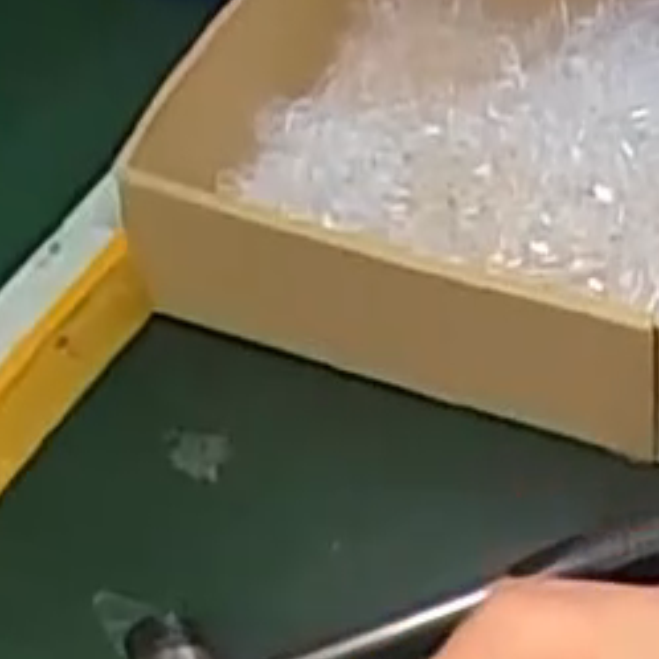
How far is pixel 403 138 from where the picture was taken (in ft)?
1.940

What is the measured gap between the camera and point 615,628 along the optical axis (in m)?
0.352

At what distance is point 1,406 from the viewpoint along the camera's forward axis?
1.804 ft

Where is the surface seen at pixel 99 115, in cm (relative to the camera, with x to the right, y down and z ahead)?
(-11.2, -10.5, 80.6)

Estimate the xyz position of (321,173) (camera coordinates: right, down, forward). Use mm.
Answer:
(-2, -56, 575)

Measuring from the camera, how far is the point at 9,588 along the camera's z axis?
51.0 cm

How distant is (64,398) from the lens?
1.795ft

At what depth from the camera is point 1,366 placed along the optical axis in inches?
22.30

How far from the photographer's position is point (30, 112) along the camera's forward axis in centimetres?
80.7

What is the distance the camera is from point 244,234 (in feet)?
1.658

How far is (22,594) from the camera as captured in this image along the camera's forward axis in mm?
507
